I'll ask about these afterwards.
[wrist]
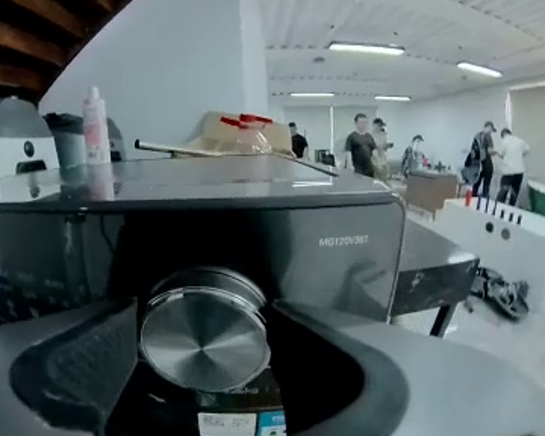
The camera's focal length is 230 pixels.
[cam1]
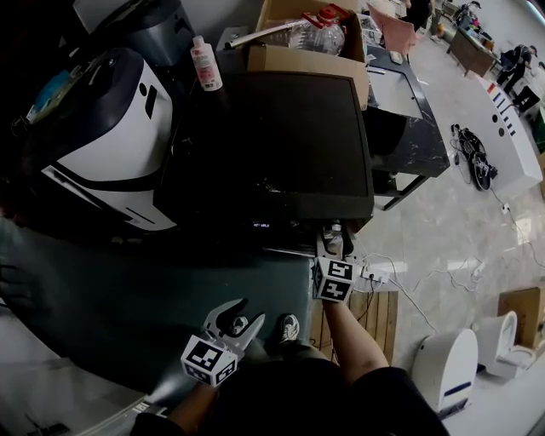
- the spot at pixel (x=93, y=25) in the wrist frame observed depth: 93.7 cm
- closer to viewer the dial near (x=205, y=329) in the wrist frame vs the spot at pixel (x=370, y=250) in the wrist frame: the dial near (x=205, y=329) in the wrist frame
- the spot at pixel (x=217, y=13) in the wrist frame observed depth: 117.2 cm
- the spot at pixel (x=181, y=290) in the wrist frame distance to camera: 9.1 cm
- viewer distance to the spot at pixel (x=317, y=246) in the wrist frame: 11.3 cm
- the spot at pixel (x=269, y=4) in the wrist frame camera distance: 207.0 cm
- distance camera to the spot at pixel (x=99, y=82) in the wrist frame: 112.6 cm
